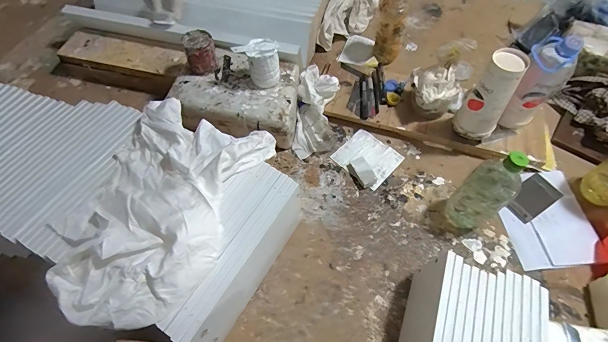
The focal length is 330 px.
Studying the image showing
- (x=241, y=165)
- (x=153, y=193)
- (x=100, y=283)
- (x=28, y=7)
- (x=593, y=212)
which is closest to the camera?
(x=100, y=283)

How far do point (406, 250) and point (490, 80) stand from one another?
14.21 inches

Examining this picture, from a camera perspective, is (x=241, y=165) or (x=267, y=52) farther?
(x=267, y=52)

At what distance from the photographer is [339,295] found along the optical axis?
0.597 m

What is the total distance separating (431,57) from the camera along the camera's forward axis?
93.9 cm

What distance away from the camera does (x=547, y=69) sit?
24.53 inches

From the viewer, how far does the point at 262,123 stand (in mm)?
698

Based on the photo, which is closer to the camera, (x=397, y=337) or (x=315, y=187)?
(x=397, y=337)

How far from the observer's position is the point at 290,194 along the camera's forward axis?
56.1 centimetres

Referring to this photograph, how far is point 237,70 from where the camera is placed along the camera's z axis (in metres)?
0.763

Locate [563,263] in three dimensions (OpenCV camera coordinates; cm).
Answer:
(49.8, 17.8, 63.7)

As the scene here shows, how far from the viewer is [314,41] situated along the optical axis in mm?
879

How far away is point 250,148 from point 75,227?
0.293 m

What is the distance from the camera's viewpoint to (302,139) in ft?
2.532

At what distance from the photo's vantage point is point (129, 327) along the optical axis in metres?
0.437

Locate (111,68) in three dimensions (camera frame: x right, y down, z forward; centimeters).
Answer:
(-46.4, -24.8, 80.2)

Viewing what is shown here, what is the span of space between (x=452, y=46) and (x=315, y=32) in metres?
0.346

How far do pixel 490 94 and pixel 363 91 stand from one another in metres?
0.278

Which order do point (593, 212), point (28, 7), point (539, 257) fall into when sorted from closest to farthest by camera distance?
point (539, 257) < point (593, 212) < point (28, 7)

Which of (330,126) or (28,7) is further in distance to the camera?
(28,7)

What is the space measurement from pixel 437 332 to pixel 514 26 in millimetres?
926

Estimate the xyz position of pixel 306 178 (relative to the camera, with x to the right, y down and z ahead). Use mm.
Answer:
(5, 17, 729)

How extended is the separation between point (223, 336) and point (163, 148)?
0.332 m
